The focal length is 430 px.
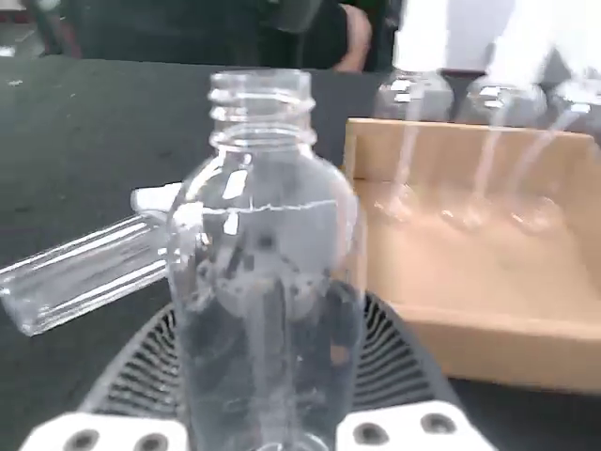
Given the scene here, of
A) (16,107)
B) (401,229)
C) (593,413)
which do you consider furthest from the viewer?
(16,107)

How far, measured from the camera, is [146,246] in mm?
268

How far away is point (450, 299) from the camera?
0.783 feet

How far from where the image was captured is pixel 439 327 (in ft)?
0.625

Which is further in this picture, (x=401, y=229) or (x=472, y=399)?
(x=401, y=229)

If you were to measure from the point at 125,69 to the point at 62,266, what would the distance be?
21.4cm

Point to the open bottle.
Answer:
(263, 244)

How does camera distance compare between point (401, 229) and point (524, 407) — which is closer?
point (524, 407)

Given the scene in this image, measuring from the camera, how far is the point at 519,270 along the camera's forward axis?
0.250 metres

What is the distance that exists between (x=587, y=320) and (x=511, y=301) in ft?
0.125

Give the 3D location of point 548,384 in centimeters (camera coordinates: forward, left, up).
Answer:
(20.5, -12.2, -7.9)

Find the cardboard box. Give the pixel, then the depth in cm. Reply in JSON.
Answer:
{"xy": [470, 329], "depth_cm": 18.9}

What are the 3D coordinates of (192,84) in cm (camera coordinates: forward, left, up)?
(37.4, 9.0, 12.0)

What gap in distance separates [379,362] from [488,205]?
0.638ft

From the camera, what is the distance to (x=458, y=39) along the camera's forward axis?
1.520 metres

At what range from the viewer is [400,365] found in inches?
4.71

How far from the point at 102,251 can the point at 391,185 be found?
19.4 cm

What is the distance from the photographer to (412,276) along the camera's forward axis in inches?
9.84

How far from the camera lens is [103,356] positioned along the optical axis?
0.224 metres
